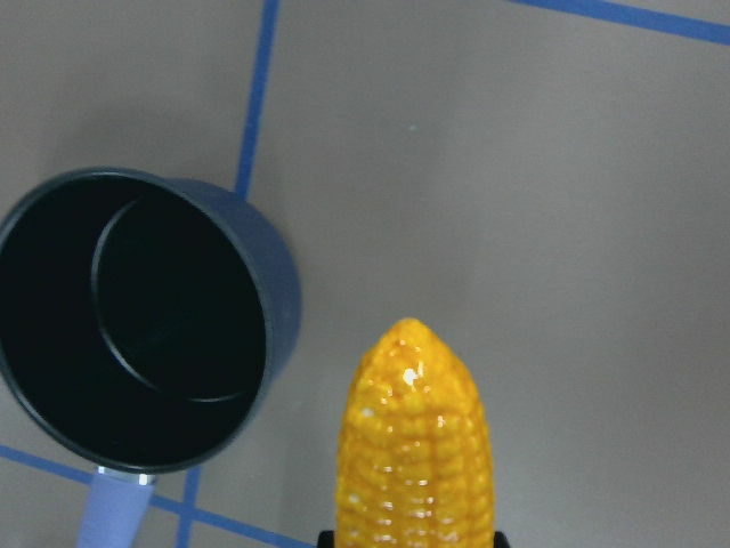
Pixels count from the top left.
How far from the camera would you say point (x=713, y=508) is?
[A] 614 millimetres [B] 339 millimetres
[B]
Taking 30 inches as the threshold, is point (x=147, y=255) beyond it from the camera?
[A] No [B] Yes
[A]
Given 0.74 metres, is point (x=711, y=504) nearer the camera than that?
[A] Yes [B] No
[A]
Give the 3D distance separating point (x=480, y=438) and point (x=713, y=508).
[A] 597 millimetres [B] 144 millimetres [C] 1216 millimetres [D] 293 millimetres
[D]
